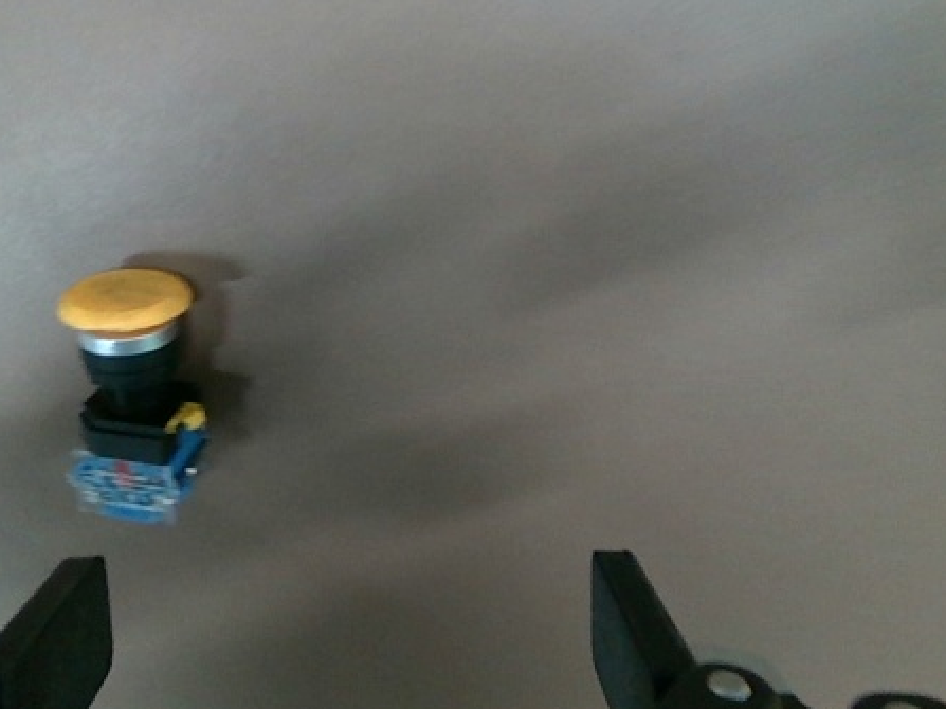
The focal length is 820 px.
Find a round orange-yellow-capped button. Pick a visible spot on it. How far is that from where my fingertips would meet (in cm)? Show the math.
Where the fingertips would meet: pixel (350, 568), depth ≈ 16.4 cm
Round orange-yellow-capped button: pixel (130, 299), depth ≈ 24.2 cm
Ahead = object depth - fingertip depth = 24.2 - 16.4 = 7.8 cm
Right of the fingertips ≈ -7.1 cm
Down from the fingertips ≈ -5.1 cm
Straight-line distance = √(ahead² + right² + down²) = √(7.8² + (-7.1)² + (-5.1)²) = 11.7 cm
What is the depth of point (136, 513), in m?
0.263
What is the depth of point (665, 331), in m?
0.240
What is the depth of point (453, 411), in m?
0.261
